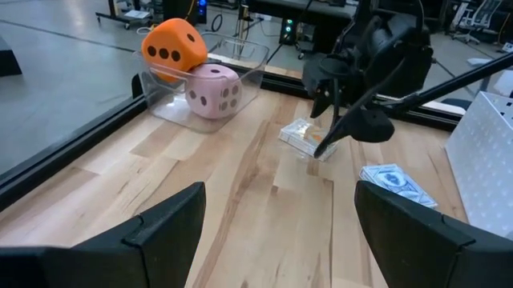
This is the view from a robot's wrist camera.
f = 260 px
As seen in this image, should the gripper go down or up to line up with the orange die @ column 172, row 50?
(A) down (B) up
B
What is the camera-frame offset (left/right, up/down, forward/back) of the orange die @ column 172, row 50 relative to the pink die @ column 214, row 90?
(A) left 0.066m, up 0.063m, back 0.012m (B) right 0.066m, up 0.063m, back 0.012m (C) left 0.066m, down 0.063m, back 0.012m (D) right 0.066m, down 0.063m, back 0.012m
A
